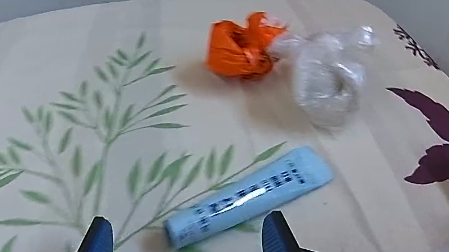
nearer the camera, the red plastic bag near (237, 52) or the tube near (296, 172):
The tube.
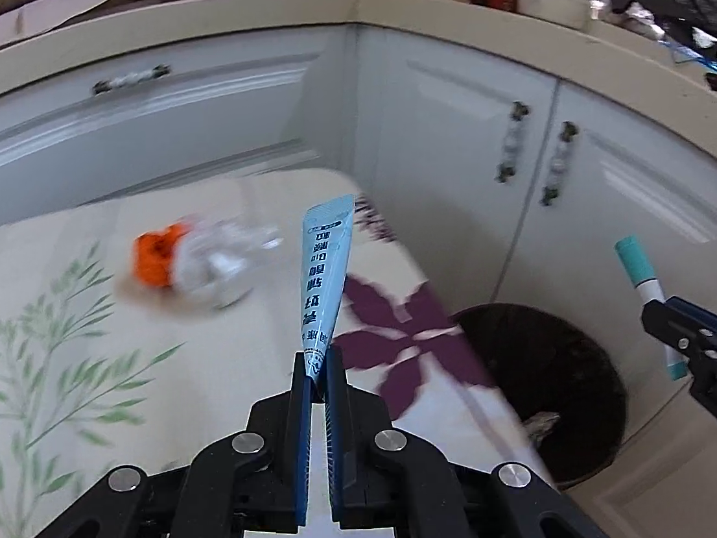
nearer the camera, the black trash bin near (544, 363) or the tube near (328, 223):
The tube.
